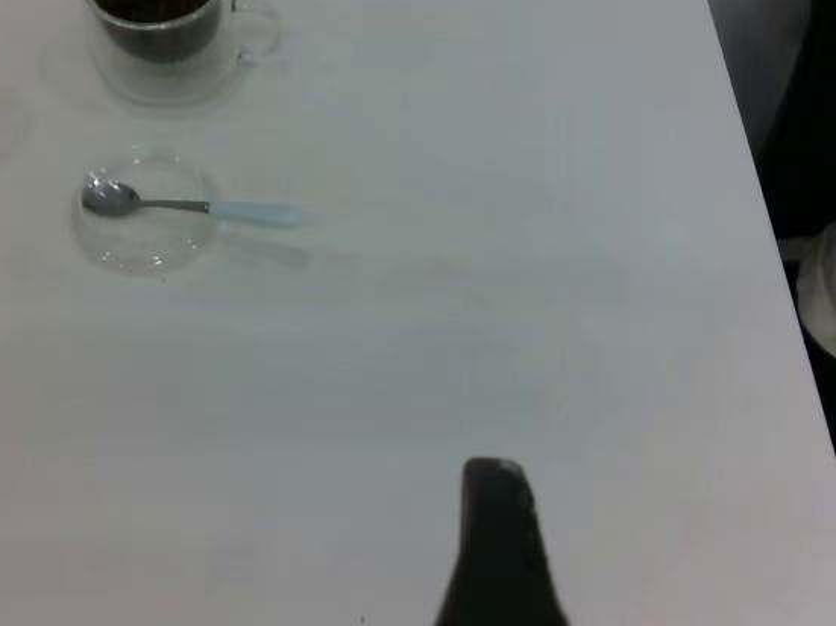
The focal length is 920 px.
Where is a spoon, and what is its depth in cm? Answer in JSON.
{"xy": [105, 197], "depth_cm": 56.0}
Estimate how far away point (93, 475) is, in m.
0.479
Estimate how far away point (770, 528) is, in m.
0.472
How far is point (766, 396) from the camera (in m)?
0.510
